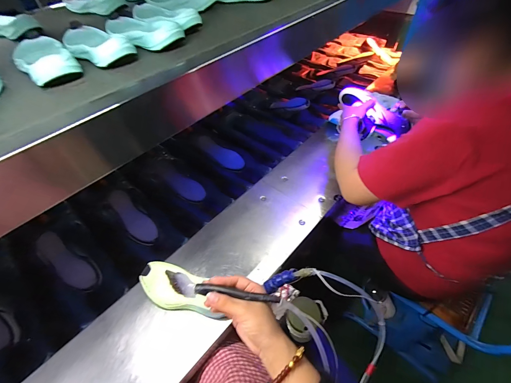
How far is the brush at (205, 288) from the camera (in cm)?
36.7
